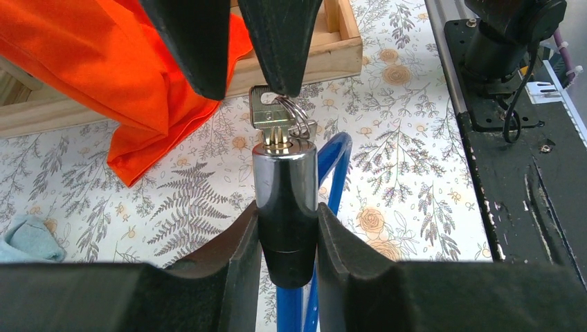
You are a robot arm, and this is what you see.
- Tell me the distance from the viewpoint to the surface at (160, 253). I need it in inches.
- 13.4 inches
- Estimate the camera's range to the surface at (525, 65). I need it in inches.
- 15.6 inches
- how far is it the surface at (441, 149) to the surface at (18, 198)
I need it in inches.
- 22.3 inches
